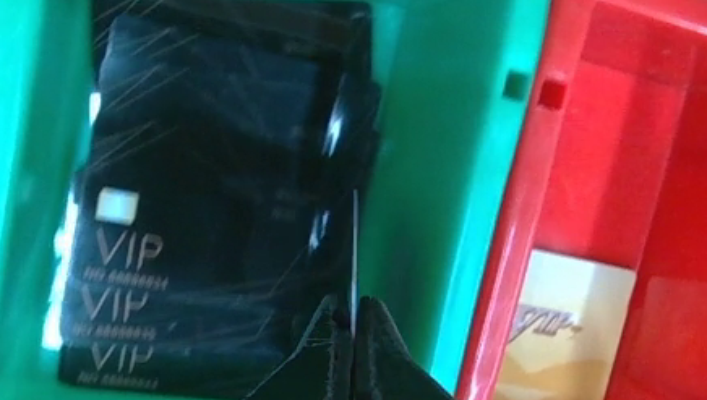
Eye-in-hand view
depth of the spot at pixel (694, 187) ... 0.262 m
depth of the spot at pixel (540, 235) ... 0.265 m
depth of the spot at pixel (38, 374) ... 0.215 m
